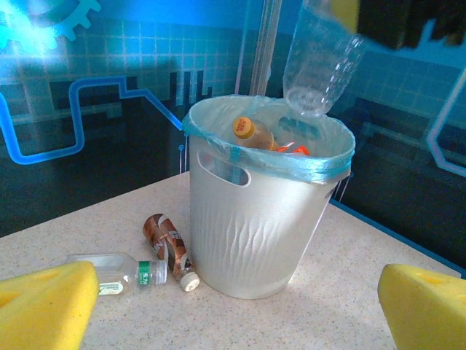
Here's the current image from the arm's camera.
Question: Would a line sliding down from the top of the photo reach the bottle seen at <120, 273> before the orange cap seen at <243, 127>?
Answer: no

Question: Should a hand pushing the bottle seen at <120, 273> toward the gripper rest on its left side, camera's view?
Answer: yes

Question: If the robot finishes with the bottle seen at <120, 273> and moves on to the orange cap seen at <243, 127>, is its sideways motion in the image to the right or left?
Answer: right

